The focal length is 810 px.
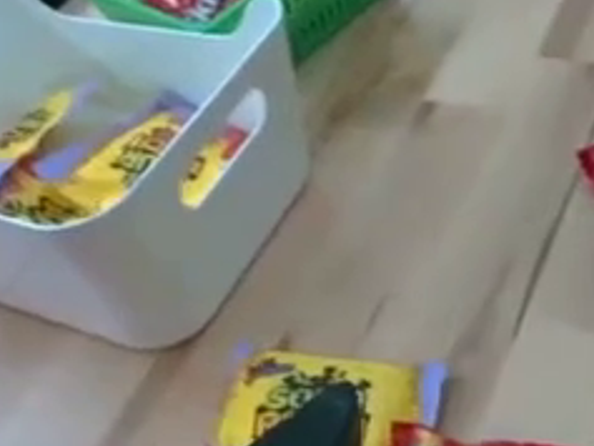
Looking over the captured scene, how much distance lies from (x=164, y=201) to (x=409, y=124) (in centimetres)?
14.7

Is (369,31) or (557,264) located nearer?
(557,264)

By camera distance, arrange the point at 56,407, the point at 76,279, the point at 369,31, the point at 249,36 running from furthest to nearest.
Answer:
the point at 369,31
the point at 249,36
the point at 56,407
the point at 76,279

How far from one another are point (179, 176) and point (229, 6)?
167mm

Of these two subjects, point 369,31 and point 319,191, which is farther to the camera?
point 369,31

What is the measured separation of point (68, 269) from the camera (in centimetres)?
29.1

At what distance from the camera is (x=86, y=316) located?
328mm

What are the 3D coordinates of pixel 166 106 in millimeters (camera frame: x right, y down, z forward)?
(-61, -55, 408)

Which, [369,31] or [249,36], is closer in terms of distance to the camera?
[249,36]

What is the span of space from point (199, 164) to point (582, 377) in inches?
7.59

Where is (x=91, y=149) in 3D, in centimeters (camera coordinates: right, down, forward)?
(-9.2, -3.3, 39.1)

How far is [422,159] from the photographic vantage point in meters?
0.370

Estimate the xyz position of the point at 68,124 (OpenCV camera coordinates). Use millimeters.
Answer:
(-105, -46, 402)

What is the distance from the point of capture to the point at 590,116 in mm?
359

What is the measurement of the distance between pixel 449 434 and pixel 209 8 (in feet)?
0.855

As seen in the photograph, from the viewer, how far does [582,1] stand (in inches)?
16.61

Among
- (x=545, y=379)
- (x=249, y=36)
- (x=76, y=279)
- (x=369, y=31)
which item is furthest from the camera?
(x=369, y=31)

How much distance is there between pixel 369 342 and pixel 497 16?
216 millimetres

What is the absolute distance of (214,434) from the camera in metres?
0.297

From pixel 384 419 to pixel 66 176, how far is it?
191mm

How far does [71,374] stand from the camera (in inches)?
13.25

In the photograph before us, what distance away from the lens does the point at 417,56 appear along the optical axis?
1.393 feet

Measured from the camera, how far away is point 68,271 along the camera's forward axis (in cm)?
29.4
